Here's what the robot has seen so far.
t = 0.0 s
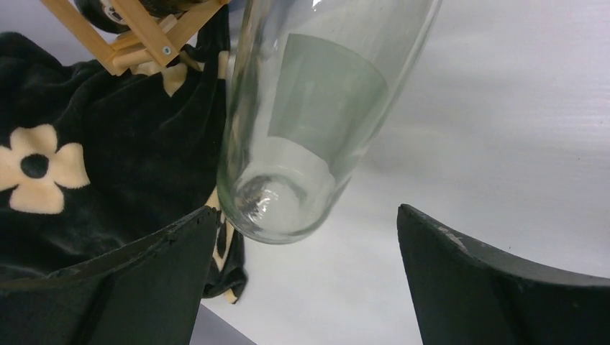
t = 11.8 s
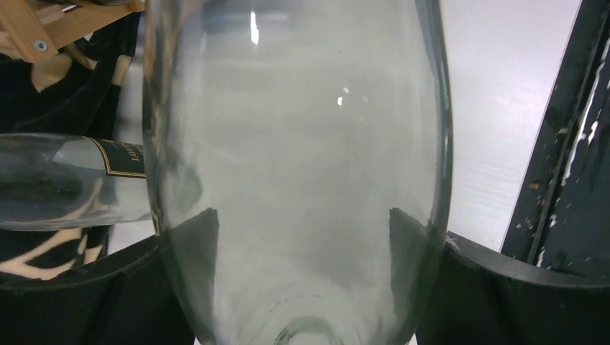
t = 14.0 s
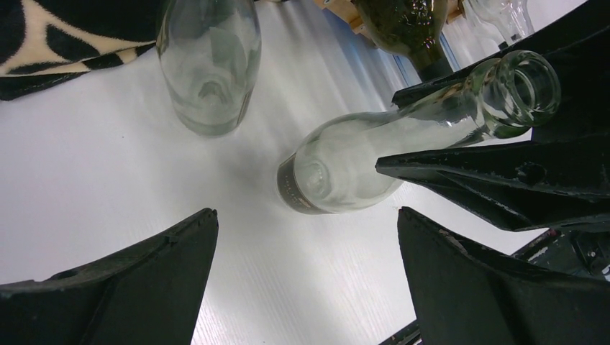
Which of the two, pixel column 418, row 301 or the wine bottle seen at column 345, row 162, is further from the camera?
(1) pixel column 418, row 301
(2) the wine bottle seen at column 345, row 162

(2)

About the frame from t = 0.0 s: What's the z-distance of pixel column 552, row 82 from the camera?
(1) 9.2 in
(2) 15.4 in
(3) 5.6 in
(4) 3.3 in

(1)

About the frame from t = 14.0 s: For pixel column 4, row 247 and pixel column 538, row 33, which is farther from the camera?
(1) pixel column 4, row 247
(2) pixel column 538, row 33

(1)

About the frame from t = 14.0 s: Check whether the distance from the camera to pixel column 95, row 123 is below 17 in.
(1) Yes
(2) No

(1)

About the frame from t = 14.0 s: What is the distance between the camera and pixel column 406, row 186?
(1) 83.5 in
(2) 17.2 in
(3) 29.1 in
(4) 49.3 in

(2)

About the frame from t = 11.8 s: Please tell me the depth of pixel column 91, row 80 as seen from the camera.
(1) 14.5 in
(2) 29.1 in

(1)

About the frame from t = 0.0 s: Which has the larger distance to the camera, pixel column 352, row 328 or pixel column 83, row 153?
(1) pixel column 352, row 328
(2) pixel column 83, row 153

(1)

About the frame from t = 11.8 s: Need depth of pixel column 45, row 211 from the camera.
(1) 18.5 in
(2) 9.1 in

(2)

